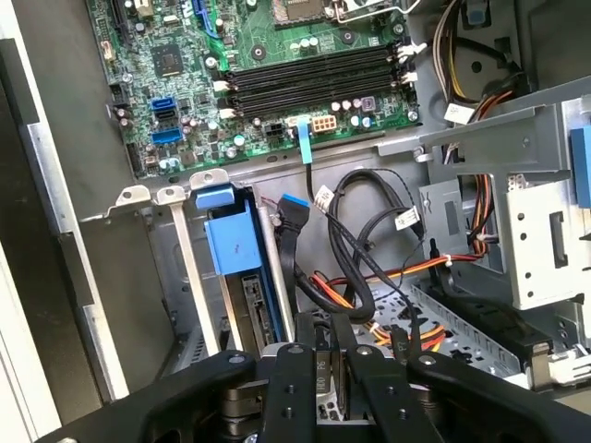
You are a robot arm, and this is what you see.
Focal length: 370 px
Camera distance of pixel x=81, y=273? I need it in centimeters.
15.2
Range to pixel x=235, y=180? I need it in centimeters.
31.2
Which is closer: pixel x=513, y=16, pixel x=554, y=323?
pixel x=554, y=323
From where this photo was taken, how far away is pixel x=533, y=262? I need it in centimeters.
18.0
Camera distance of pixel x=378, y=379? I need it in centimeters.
9.5
